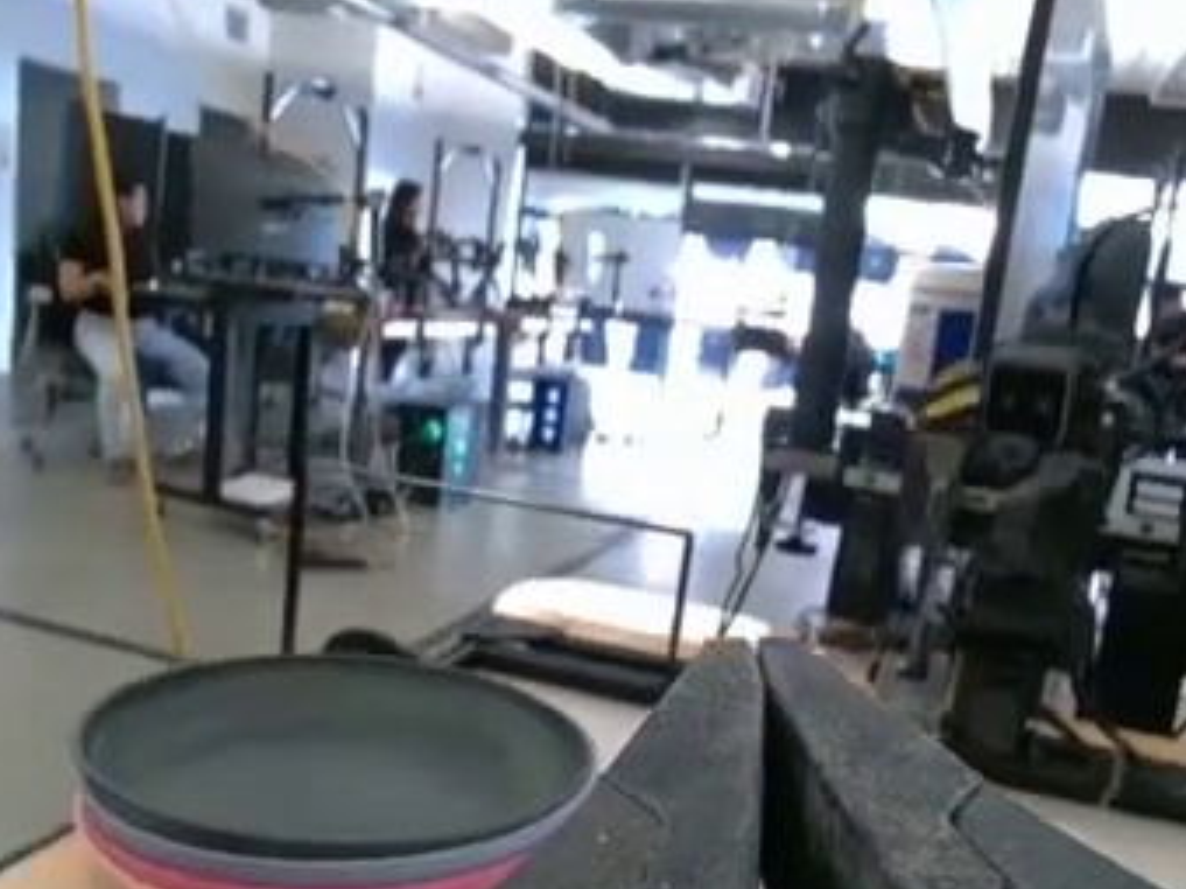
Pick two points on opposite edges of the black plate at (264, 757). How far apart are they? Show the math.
True size ≈ 20.5 cm
Opposite edges: (78, 757), (593, 757)
Apparent size = 593 − 78 = 515 px
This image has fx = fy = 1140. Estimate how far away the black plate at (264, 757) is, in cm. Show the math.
Distance = focal length × true size / apparent size = 1140 × 20.5 / 515 = 45.4 cm
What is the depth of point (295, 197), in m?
4.16
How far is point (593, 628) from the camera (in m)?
0.89
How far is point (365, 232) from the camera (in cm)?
442.8
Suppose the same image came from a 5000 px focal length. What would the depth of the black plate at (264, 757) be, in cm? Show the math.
Distance = focal length × true size / apparent size = 5000 × 20.5 / 515 = 199.0 cm
